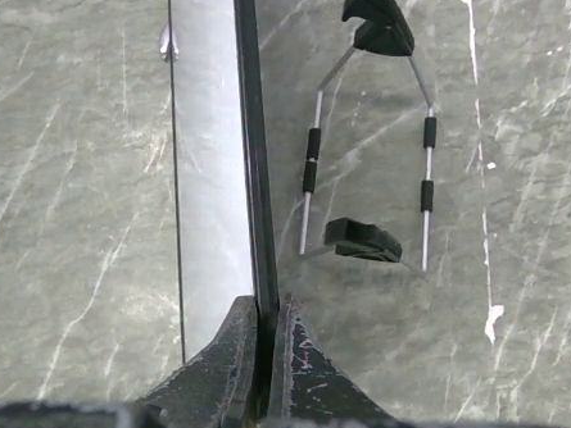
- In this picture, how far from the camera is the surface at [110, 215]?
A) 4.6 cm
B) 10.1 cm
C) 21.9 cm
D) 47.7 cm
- D
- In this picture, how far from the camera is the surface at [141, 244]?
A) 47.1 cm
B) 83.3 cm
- A
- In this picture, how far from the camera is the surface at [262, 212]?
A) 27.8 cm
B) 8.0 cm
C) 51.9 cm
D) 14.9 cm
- D
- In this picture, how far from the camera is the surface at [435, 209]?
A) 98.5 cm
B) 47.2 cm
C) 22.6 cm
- B
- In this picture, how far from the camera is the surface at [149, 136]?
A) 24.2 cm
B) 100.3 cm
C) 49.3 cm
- C
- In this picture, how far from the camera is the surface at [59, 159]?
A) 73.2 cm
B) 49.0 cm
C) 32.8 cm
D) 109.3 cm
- B
